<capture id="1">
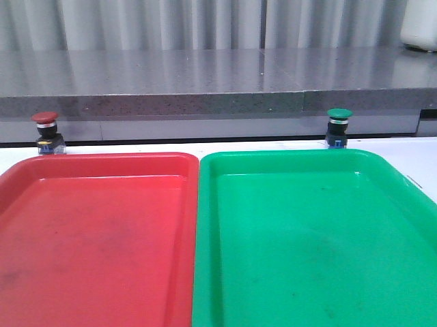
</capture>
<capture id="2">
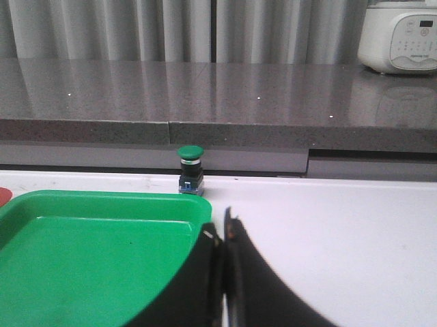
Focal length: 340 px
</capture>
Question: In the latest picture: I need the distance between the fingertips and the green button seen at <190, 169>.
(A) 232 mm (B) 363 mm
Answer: (B)

